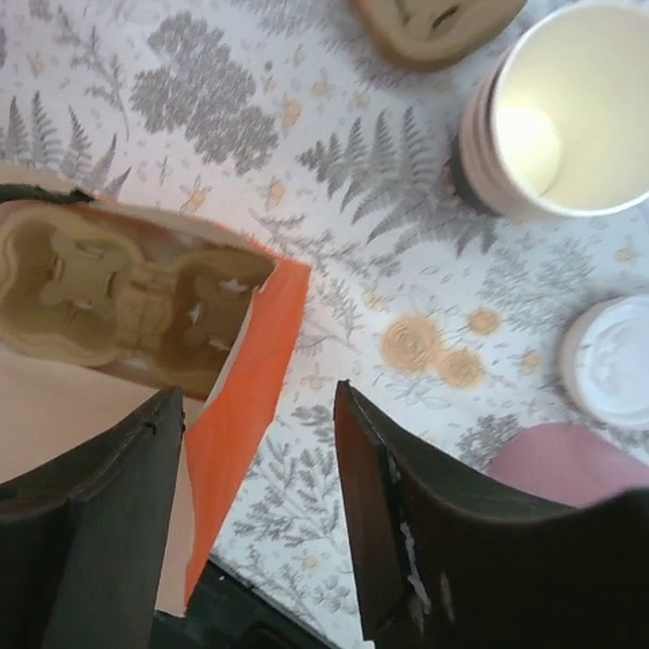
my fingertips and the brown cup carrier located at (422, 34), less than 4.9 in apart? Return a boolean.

False

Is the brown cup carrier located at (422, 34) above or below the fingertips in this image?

The brown cup carrier located at (422, 34) appears above the fingertips in the image.

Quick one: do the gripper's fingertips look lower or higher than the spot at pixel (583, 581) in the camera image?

In the camera image, the gripper's fingertips appear higher than the spot at pixel (583, 581).

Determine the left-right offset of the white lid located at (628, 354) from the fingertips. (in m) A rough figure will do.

0.25 m right or so.

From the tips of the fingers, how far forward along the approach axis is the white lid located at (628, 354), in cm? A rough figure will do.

14 cm in the pointing direction.

